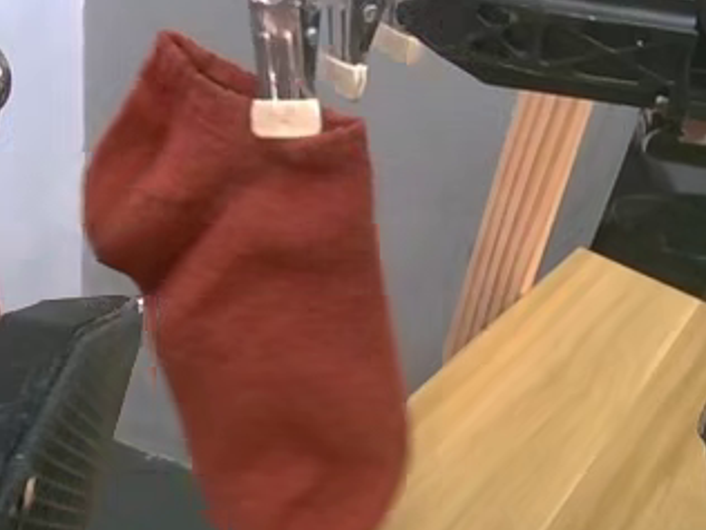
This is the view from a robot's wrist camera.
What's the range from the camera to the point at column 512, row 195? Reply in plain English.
It's roughly 582 mm from the lens.

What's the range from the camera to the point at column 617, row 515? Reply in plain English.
It's roughly 395 mm from the lens.

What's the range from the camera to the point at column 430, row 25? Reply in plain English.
It's roughly 213 mm from the lens.

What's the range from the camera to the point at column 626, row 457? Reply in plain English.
It's roughly 430 mm from the lens.

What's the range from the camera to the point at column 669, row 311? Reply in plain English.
It's roughly 549 mm from the lens.

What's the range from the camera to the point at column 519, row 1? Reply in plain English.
It's roughly 208 mm from the lens.

